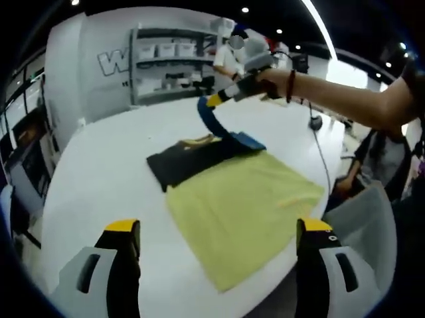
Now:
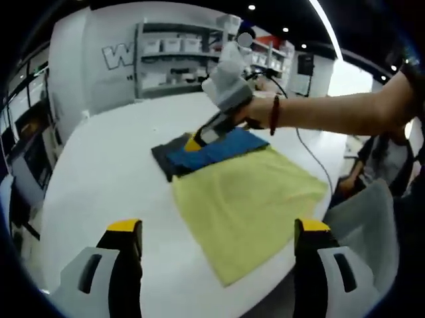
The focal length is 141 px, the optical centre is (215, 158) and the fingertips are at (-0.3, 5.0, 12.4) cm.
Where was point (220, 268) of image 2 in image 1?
[216, 275]
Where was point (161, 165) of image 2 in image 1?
[156, 174]
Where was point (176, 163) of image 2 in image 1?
[171, 172]
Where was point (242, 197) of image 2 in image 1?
[238, 204]
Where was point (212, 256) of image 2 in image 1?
[207, 264]
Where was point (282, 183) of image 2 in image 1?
[278, 188]
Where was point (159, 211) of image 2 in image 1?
[155, 219]
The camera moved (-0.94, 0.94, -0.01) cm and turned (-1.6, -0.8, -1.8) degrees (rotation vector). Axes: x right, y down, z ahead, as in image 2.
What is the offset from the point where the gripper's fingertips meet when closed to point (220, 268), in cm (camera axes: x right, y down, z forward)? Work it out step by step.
Same point in image 1: (216, 275)
Lens distortion: too large to triangulate
Estimated depth ≈ 16.8 cm
Right of the camera ≈ 0.8 cm
Down from the camera ≈ 17.0 cm
From the fingertips = (right, down, depth) - fingertips = (0.8, 17.0, 16.8) - (-0.3, 5.0, 12.4) = (1.1, 12.0, 4.4) cm
Would closing now pinch that exact spot? no
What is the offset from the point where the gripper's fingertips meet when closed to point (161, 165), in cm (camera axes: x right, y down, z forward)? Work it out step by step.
Same point in image 1: (156, 174)
Lens distortion: small
With the camera's turn undone = (156, 174) rotated by (1.6, 0.8, 1.8) degrees = (158, 168)
Shift in x = 158 - 161 = -3 px, too small to triangulate
Estimated depth ≈ 34.2 cm
Right of the camera ≈ -13.9 cm
Down from the camera ≈ 1.7 cm
From the fingertips = (right, down, depth) - fingertips = (-13.9, 1.7, 34.2) - (-0.3, 5.0, 12.4) = (-13.6, -3.3, 21.8) cm
Would closing now pinch that exact spot? no
